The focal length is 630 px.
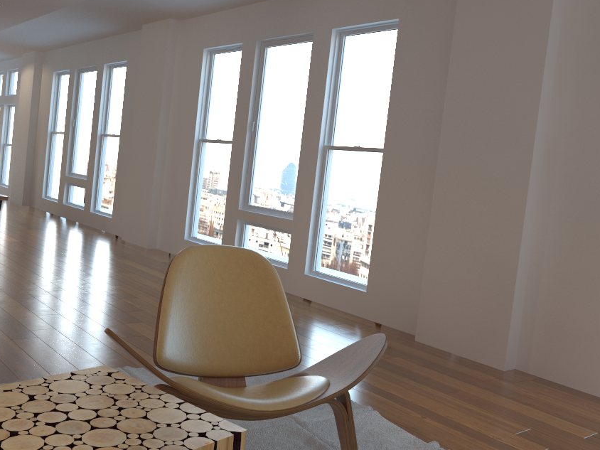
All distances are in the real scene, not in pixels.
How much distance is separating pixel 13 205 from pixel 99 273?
20.7 feet

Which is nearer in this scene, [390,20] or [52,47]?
[390,20]

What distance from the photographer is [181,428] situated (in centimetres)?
127

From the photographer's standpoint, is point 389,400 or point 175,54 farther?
point 175,54

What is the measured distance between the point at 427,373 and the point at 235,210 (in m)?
3.16

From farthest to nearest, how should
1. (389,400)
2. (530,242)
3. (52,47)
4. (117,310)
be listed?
(52,47)
(117,310)
(530,242)
(389,400)

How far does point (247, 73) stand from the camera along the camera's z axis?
20.6ft

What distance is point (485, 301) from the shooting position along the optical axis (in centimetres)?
403

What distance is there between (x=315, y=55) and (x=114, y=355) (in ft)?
10.7

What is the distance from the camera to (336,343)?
412 cm

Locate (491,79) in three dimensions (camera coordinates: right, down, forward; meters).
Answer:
(1.23, -0.93, 4.04)

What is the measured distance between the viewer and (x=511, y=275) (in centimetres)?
390

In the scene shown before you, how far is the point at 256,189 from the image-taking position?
20.4 feet

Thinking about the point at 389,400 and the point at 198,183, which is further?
the point at 198,183

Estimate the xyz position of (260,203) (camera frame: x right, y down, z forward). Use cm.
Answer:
(-39, -21, 616)

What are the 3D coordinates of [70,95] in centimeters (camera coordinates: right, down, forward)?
(-362, -204, 983)

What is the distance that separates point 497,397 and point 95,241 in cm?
551

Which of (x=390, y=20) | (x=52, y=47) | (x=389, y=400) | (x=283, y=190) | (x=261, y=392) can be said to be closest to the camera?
(x=261, y=392)

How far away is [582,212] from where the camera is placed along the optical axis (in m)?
3.71

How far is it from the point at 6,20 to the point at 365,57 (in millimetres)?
4787

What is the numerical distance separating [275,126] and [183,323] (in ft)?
12.9

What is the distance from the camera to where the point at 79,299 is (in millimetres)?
4490

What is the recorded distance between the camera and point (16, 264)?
5518 millimetres
